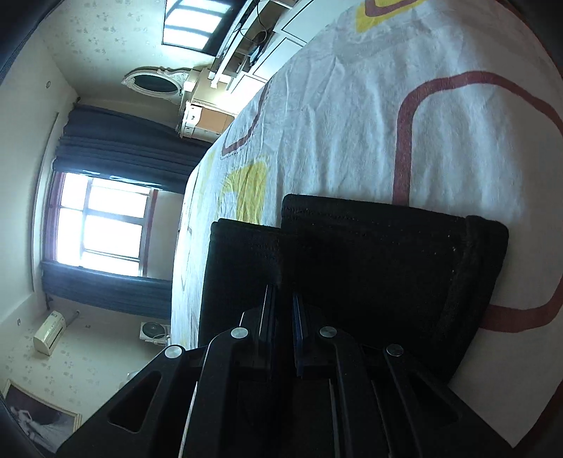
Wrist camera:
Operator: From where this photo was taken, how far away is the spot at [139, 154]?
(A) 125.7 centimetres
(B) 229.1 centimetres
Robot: (B)
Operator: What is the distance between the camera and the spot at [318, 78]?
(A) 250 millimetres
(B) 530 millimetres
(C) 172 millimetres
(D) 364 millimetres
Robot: (C)
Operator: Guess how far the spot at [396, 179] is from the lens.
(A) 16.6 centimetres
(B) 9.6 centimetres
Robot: (B)
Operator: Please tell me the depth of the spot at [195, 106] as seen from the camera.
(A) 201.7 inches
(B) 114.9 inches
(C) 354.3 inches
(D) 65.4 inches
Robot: (D)
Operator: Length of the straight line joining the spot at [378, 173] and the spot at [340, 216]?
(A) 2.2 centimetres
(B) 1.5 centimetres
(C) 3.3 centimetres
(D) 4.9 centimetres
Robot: (C)
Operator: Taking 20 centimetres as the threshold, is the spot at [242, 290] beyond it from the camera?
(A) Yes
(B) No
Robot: (B)
